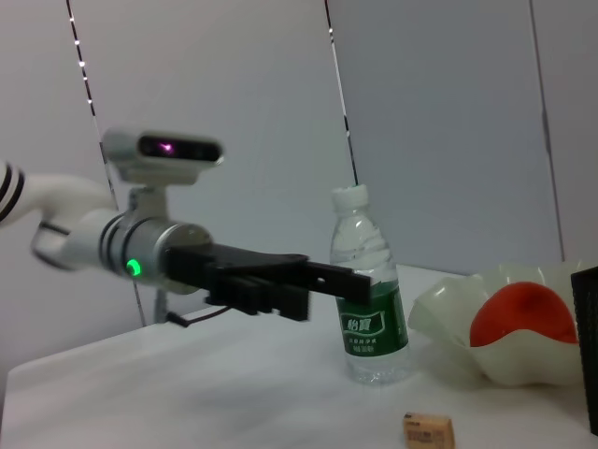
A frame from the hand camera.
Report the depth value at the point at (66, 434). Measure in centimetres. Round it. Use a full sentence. In this image, the depth of the point at (66, 434) is roughly 53 centimetres.
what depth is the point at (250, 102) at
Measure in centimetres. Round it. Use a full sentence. The camera is separated from the point at (250, 102) by 91 centimetres.
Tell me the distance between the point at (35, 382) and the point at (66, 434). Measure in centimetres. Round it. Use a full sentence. The distance separating the point at (35, 382) and the point at (66, 434) is roughly 20 centimetres.
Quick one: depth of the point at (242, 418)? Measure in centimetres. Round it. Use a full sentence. In camera coordinates, the point at (242, 418) has a depth of 49 centimetres.
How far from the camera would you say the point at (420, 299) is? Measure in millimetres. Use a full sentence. The z-distance from the camera to the point at (420, 299) is 560 millimetres.
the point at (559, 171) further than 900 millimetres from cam No
